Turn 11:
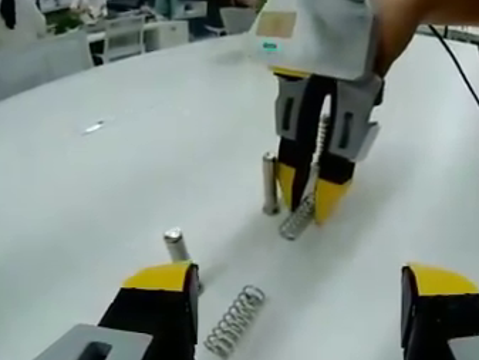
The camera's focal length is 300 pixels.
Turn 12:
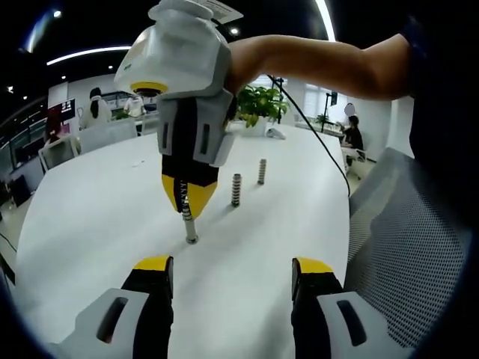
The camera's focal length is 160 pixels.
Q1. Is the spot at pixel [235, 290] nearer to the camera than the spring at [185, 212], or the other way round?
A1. The spot at pixel [235, 290] is the nearer one.

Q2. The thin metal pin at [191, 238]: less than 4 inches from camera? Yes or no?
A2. No.

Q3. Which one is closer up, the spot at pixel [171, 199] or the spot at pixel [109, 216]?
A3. The spot at pixel [171, 199] is in front.

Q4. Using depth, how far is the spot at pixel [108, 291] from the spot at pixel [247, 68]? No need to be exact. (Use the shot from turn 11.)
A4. I'd say 27 inches.

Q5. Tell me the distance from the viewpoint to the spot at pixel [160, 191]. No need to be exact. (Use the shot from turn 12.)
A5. The depth is 12 inches.

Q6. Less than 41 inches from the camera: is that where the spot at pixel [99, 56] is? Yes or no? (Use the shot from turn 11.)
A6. No.

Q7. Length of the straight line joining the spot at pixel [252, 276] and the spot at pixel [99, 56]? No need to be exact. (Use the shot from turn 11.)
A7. Roughly 118 inches in a straight line.

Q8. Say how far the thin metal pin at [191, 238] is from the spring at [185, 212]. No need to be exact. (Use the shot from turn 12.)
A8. Straight line: 2 inches.

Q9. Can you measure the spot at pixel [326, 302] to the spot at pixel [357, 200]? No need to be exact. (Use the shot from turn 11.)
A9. My estimate is 5 inches.

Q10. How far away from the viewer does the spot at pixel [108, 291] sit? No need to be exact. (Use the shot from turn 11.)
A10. 8 inches from the camera.

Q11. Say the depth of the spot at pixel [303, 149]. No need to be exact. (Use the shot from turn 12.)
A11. 28 inches from the camera.

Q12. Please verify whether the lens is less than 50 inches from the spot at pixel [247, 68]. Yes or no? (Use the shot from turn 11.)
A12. Yes.

